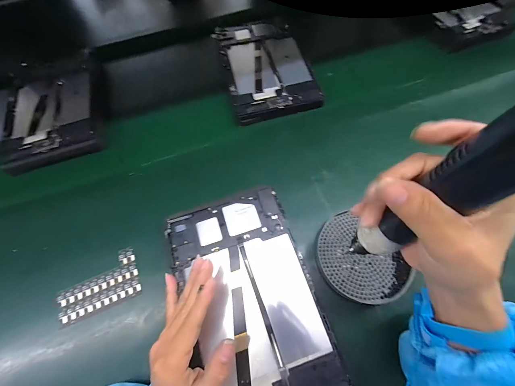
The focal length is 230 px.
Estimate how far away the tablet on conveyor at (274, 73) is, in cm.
43.9
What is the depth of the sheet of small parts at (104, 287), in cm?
29.5
